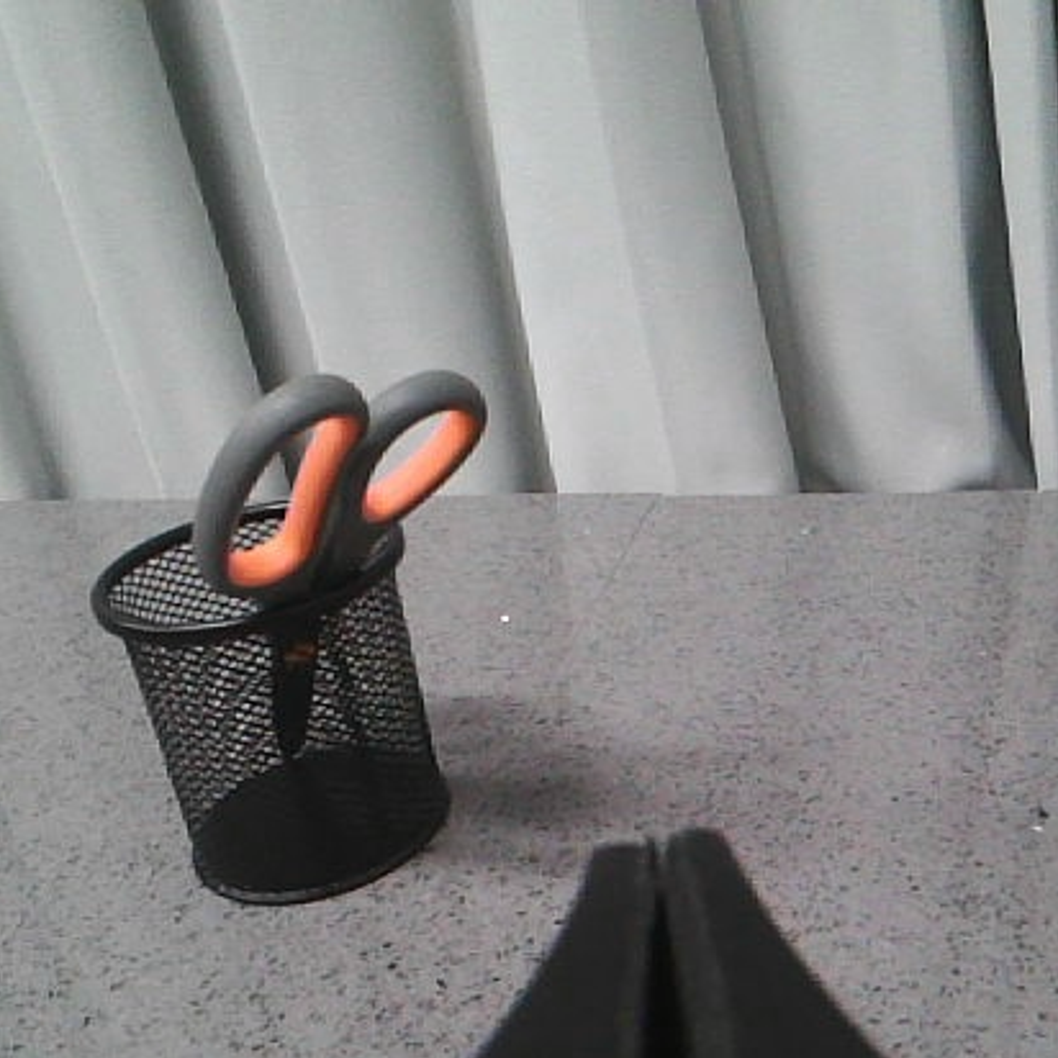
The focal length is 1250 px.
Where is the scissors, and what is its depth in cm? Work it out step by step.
Position in the image: (342, 512)
Edges: (214, 586), (413, 376)
Span in pixels = √((413 − 214)² + (586 − 376)²) = 289 px
Physical span ≈ 7.2 cm
Distance = focal length × physical span / span in pixels = 1250 × 7.2 / 289 = 31.1 cm
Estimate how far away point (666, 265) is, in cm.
59.6
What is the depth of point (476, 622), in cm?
53.5
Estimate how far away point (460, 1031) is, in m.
0.33
